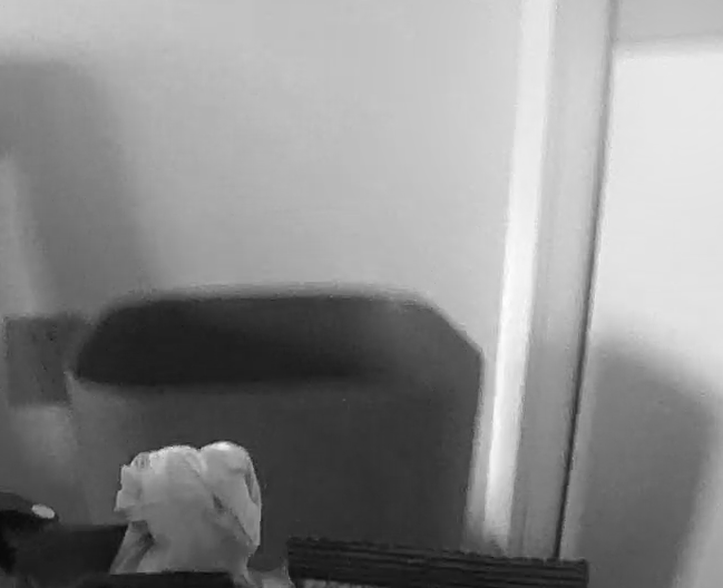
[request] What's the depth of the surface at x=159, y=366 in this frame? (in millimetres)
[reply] approx. 577 mm
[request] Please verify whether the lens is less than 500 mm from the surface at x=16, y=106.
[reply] no
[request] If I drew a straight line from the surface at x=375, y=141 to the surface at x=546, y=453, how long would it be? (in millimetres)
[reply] approx. 323 mm
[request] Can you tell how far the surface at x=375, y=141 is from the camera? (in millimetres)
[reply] approx. 746 mm
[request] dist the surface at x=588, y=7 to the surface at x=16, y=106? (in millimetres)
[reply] approx. 497 mm
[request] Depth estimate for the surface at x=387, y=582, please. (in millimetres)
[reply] approx. 114 mm
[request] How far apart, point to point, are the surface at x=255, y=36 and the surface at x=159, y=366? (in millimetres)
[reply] approx. 314 mm
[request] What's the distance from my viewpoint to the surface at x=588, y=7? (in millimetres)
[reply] approx. 665 mm
